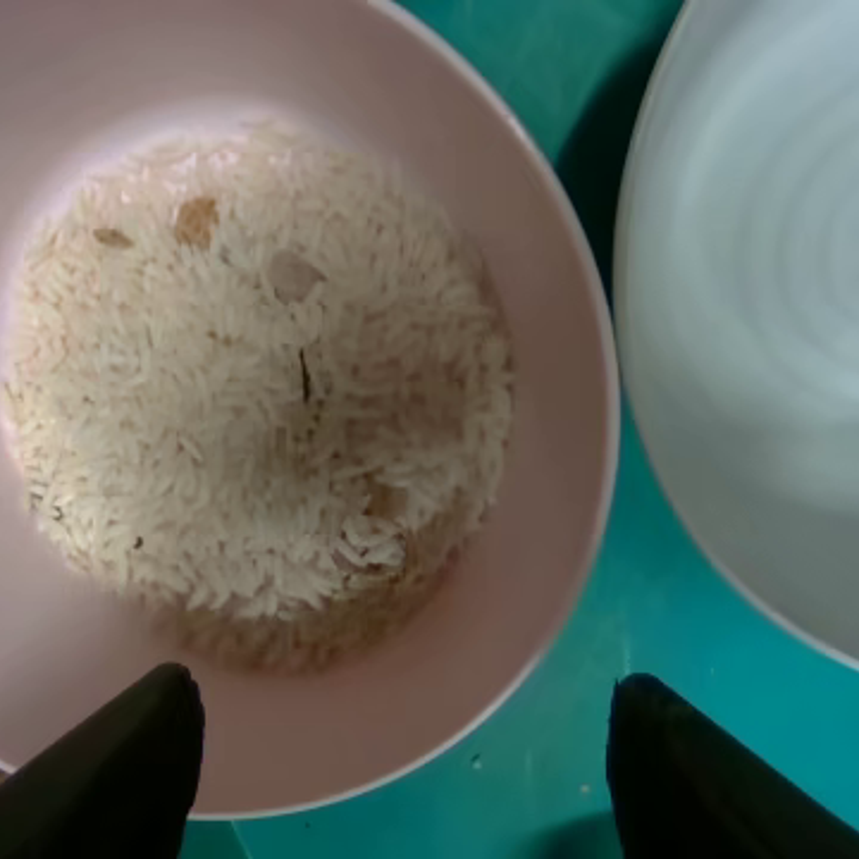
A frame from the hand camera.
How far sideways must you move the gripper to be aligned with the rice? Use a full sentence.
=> Laterally, the rice lies away from the gripper tips by 2.4 centimetres left.
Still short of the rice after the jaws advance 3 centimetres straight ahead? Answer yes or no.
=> Yes
